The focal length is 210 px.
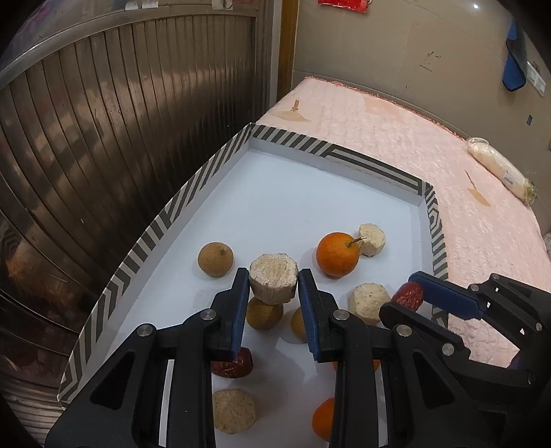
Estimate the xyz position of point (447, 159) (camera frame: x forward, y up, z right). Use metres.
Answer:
(0.309, 0.135, 0.359)

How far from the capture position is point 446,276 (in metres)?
0.12

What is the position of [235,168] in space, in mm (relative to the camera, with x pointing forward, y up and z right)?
(222, 61, -41)

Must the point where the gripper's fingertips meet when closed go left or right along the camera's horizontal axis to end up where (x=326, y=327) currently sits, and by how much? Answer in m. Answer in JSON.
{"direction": "right", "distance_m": 0.021}

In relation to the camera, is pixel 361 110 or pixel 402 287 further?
pixel 361 110

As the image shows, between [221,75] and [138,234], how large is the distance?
36.6cm

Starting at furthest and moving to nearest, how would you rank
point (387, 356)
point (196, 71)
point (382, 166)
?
point (196, 71) > point (382, 166) > point (387, 356)

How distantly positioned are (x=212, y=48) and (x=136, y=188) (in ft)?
1.00

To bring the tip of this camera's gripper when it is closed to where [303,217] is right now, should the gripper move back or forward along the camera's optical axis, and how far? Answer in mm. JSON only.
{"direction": "forward", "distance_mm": 59}

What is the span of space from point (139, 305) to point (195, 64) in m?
0.39

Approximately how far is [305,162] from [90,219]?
28.7cm

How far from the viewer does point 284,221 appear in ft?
0.61

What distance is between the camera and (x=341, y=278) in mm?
156

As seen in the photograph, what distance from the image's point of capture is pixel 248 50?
1.358 feet

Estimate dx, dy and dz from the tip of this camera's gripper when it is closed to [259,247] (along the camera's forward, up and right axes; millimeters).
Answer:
(38, 17, -10)

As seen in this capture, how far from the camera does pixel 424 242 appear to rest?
0.570 feet

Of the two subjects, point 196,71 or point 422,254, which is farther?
point 196,71

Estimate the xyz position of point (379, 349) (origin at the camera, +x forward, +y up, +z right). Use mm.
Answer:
(61, -46, 40)

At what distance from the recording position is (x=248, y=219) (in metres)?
0.18

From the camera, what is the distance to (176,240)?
0.17m

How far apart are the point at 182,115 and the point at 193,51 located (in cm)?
12.8

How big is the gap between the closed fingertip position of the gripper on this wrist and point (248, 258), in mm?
37

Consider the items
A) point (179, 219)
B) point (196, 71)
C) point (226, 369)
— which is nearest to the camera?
point (226, 369)

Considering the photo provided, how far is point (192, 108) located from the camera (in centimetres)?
33.9

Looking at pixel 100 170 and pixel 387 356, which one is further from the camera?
pixel 100 170

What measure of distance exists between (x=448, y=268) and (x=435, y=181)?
158 millimetres

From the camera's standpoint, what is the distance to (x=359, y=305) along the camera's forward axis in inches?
5.04
